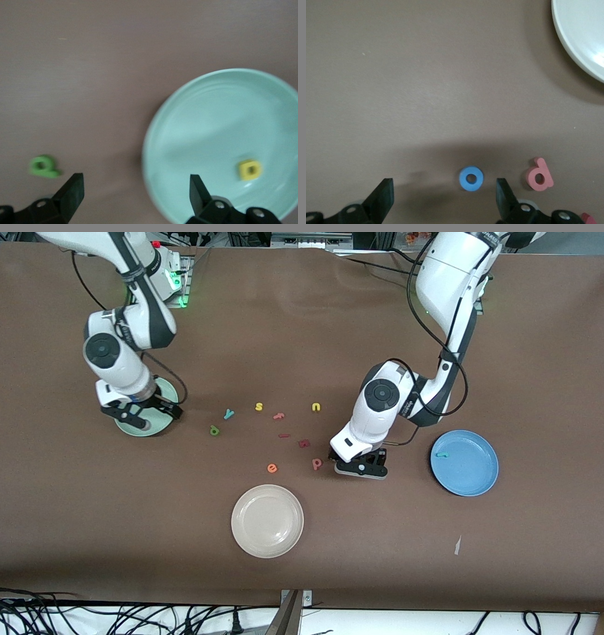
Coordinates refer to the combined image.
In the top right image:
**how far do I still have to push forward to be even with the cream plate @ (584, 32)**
0.056m.

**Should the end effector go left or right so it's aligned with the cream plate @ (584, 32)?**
Right.

